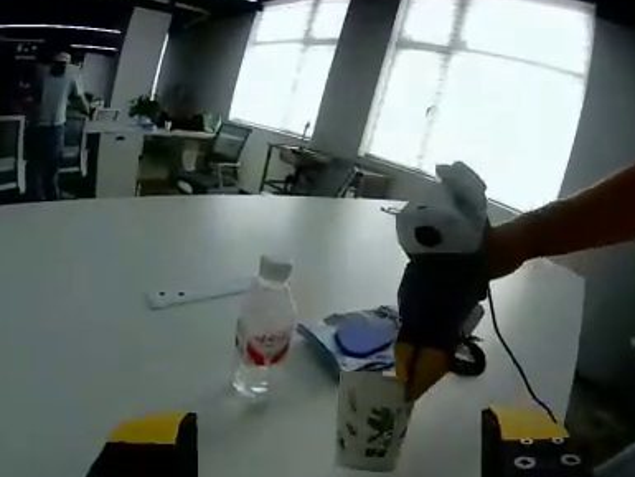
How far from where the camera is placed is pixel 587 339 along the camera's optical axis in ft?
5.766

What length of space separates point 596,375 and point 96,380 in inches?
105.50

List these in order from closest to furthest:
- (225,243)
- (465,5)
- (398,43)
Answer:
1. (225,243)
2. (465,5)
3. (398,43)

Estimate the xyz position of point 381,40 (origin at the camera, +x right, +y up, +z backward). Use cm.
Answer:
(57.0, 187.2, -285.0)

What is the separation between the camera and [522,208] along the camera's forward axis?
220.6 cm

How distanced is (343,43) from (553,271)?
9.550ft

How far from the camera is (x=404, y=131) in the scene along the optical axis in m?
2.864

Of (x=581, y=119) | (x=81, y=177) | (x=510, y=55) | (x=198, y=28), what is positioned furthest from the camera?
(x=198, y=28)

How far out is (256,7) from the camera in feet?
13.580

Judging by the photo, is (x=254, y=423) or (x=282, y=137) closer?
(x=254, y=423)

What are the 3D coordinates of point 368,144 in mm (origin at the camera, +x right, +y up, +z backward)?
(466, 878, -3127)

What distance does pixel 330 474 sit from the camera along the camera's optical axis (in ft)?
0.951

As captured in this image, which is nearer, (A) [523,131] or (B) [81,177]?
(A) [523,131]

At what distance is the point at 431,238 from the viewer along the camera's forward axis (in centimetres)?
27.6

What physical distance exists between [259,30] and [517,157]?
3.783 metres

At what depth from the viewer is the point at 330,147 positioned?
336.3 cm

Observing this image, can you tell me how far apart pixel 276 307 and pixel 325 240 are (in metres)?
0.673

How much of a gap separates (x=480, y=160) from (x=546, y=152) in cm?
53.4

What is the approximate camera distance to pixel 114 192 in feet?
9.119

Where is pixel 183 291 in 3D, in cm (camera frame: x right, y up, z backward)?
(-22.9, -8.7, -55.7)

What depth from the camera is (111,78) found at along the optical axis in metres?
4.739

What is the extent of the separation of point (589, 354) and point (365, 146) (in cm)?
256.8
